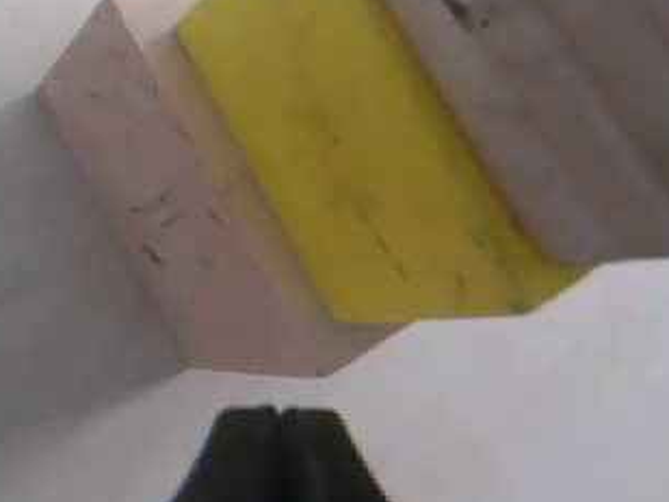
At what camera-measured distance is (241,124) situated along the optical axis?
177 mm

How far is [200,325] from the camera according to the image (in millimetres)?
231

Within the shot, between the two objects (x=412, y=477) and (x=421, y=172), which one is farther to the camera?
(x=412, y=477)

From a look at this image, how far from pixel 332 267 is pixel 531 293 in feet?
0.158

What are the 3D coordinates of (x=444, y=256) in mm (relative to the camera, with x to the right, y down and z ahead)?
(15, 1, 146)

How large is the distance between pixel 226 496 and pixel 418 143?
5.9 cm

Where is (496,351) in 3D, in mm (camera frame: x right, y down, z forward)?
(44, 28, 297)

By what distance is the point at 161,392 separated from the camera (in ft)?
0.839

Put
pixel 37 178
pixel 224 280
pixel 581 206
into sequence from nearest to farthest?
pixel 581 206 < pixel 224 280 < pixel 37 178

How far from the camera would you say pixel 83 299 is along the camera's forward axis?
0.249 meters

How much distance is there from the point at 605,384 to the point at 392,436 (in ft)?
0.229

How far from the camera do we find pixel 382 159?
0.147 m

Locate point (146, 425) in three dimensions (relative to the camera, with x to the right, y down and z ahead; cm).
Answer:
(-4.5, 4.1, 25.4)

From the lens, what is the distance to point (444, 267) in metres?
0.147

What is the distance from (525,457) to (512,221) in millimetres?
176

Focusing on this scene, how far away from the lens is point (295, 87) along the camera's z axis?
6.13 inches

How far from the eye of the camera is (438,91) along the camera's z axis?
5.25 inches

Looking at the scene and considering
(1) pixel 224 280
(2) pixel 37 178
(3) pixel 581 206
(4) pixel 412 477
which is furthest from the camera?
(4) pixel 412 477

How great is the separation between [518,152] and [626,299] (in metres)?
0.202

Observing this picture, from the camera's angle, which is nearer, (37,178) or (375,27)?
(375,27)

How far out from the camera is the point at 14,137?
0.804ft

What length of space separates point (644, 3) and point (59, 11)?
182 mm

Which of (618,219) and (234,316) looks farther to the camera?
(234,316)
